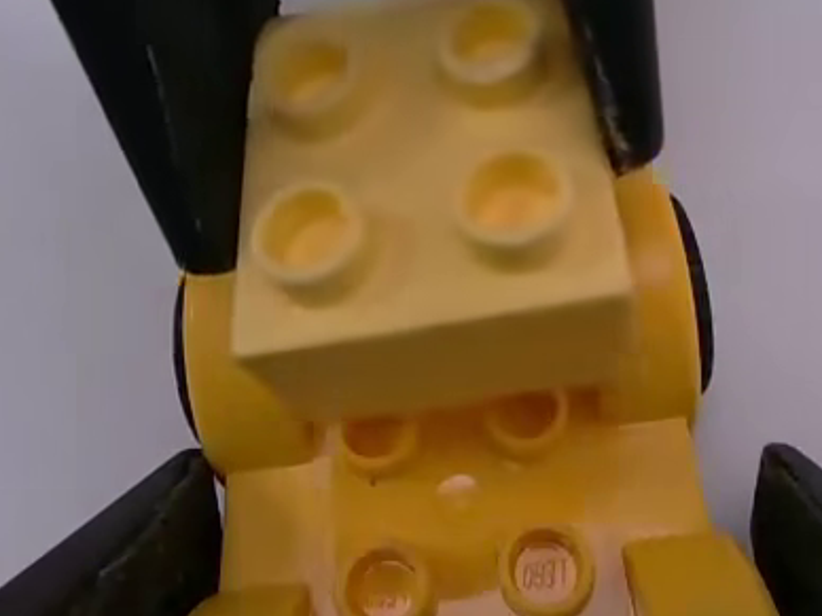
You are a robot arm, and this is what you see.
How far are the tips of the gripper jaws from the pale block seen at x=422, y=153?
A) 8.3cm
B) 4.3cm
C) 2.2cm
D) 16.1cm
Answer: B
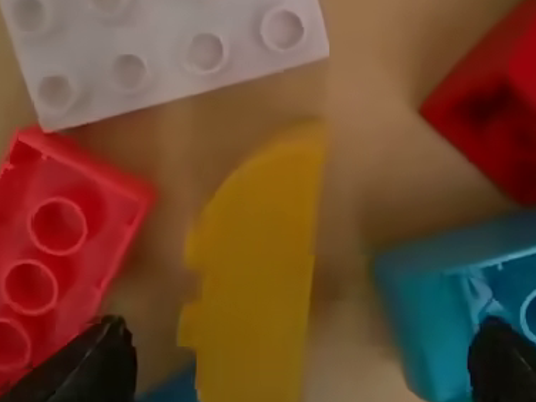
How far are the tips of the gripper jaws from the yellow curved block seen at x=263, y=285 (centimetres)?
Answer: 1.3cm
